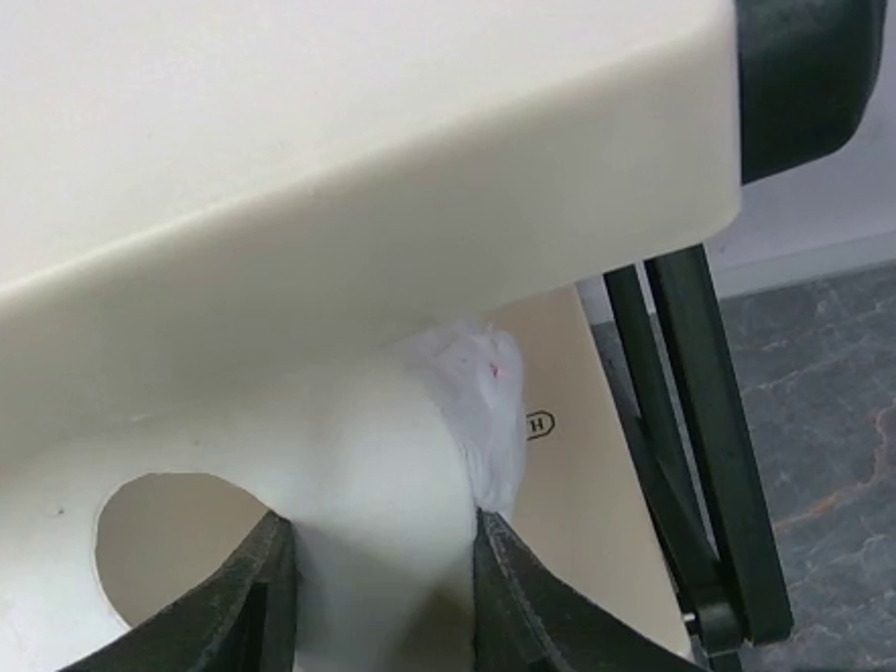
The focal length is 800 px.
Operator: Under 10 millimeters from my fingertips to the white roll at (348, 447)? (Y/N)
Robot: N
